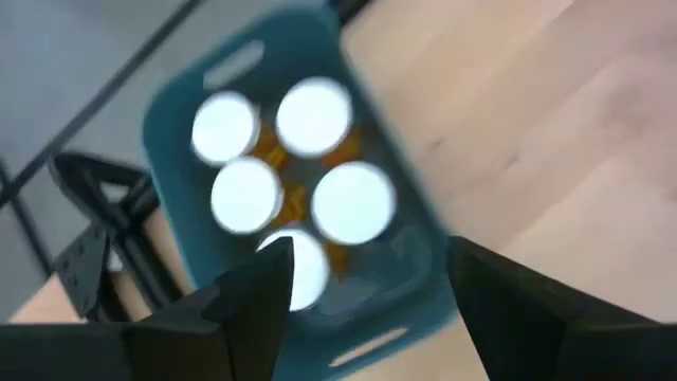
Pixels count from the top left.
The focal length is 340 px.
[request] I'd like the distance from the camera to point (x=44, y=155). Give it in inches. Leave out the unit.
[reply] 58.4
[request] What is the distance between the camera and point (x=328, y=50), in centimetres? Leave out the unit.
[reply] 22.5
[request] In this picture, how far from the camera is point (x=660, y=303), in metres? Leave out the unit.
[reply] 0.201
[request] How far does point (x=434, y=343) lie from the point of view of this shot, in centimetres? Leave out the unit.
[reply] 22.9
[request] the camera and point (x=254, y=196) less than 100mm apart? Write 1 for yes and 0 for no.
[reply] 0
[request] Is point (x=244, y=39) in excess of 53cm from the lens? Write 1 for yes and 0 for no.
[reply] 0
